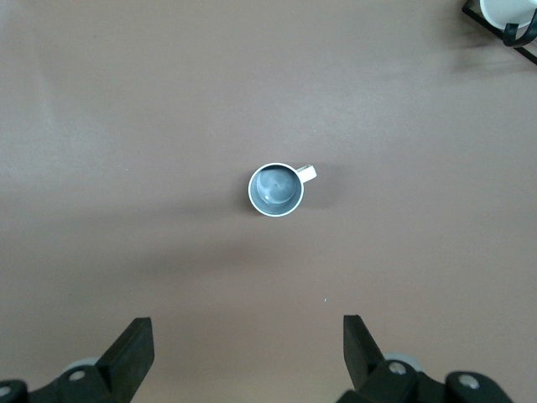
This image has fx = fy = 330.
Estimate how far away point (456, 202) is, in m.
0.575
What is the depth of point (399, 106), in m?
0.553
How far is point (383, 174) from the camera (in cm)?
57.3
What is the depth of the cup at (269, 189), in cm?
57.0
